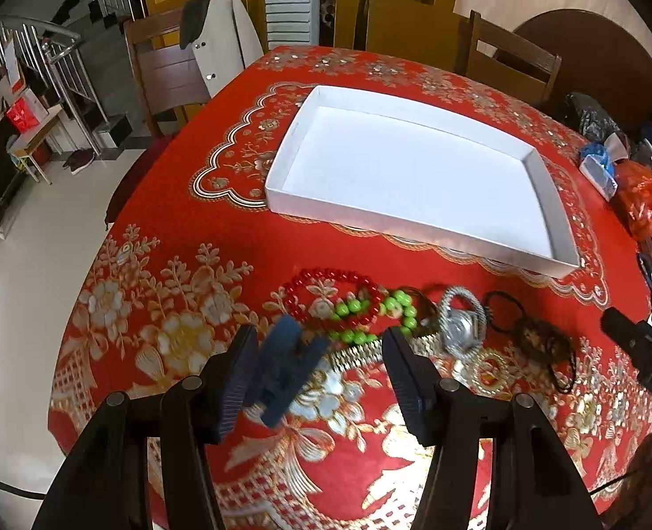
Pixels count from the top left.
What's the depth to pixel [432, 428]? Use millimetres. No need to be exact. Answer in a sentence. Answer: I'd say 65 millimetres.
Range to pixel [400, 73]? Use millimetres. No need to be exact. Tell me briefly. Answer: 428 millimetres, roughly.
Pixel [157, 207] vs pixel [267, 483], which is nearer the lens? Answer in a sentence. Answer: I'd say pixel [267, 483].
